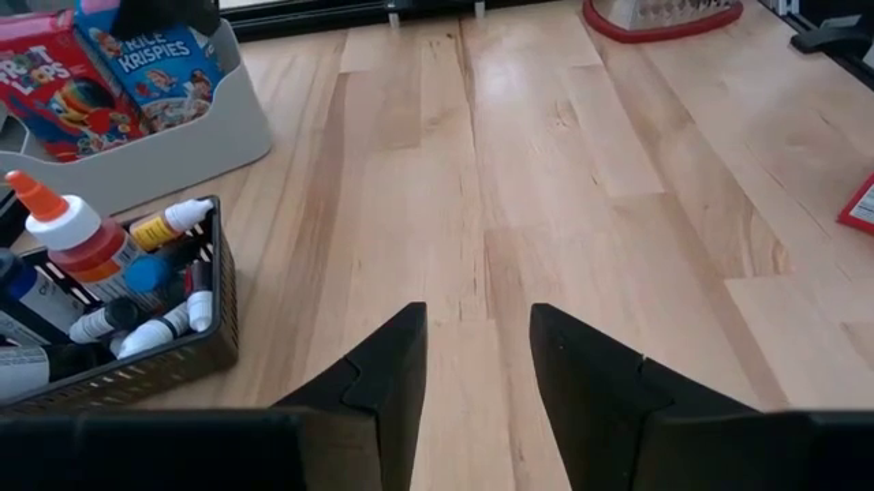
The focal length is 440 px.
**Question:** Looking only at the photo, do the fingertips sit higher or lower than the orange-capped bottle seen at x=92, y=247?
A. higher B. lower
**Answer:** B. lower

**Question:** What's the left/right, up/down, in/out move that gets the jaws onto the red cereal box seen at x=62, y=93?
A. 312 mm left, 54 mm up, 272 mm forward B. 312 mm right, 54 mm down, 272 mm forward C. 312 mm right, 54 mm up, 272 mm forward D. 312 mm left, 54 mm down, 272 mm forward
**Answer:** A. 312 mm left, 54 mm up, 272 mm forward

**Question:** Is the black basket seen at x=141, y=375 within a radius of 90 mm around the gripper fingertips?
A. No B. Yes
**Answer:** A. No

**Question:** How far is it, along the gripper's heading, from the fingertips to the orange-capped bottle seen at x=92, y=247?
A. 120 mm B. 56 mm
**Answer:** A. 120 mm

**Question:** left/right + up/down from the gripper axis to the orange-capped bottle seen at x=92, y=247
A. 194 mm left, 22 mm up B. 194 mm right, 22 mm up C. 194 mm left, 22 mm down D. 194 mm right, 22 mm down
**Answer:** C. 194 mm left, 22 mm down

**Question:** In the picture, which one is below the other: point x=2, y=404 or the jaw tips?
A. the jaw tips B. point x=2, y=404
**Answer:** B. point x=2, y=404

